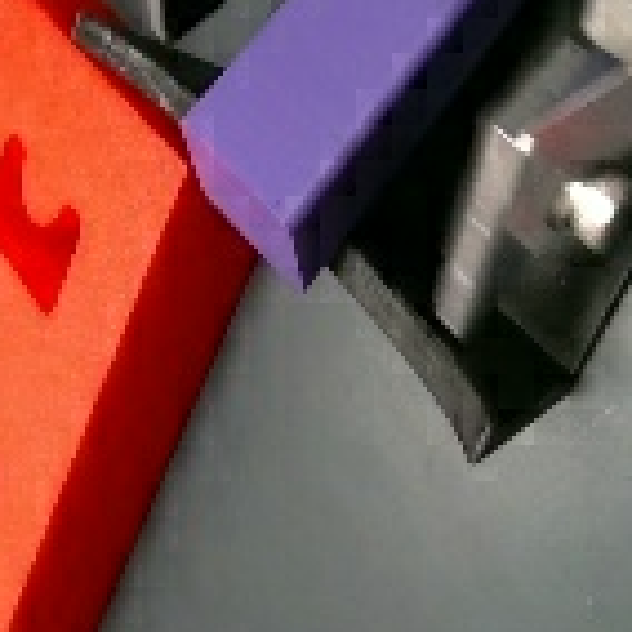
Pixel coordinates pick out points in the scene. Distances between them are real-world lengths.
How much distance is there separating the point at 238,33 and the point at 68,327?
92mm

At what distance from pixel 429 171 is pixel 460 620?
0.09 m

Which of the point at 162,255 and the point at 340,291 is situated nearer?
the point at 162,255

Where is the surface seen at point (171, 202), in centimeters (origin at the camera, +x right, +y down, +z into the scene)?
(-3.9, -2.3, 18.3)

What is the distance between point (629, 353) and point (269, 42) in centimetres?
10.4

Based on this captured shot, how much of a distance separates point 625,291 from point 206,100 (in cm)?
10.7

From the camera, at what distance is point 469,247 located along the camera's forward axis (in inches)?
4.93

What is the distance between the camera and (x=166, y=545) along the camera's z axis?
0.25 meters

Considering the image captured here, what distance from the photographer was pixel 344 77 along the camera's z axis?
137 millimetres

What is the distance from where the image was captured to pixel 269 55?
0.14 metres

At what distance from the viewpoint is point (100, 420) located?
0.670 ft

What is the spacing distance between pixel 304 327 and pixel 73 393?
72 millimetres

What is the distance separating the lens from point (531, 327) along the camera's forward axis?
0.18 metres

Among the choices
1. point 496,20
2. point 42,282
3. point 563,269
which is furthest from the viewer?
point 42,282

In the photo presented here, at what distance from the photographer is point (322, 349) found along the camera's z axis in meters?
0.22

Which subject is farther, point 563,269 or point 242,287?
point 242,287

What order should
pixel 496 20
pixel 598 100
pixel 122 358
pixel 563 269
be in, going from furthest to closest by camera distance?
pixel 122 358 → pixel 563 269 → pixel 496 20 → pixel 598 100

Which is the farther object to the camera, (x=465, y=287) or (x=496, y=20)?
(x=496, y=20)

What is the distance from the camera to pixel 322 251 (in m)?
0.14

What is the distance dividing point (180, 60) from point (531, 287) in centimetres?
10.0

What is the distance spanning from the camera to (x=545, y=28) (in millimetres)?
175

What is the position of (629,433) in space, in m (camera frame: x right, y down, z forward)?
(0.076, 0.021, 0.176)

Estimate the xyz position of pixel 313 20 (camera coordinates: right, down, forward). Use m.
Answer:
(-0.001, -0.046, 0.143)
